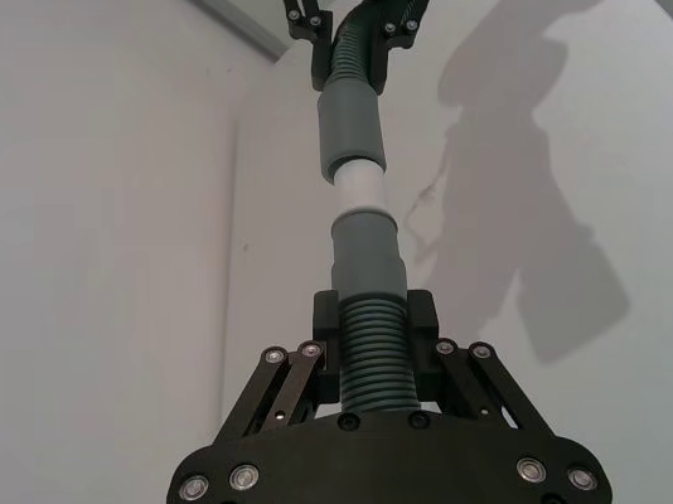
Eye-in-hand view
Work out how far point (83, 350) is from point (125, 503). Report lengths in millimetres.
147 mm
Does point (125, 503) or point (584, 193) sit farther from the camera?
point (125, 503)
Could you estimate how far point (527, 171) is from the camera (millimetres)?
361 mm
Check whether the distance from the camera to point (83, 350) is below 300 mm. Write 1 for yes and 0 for no.
0
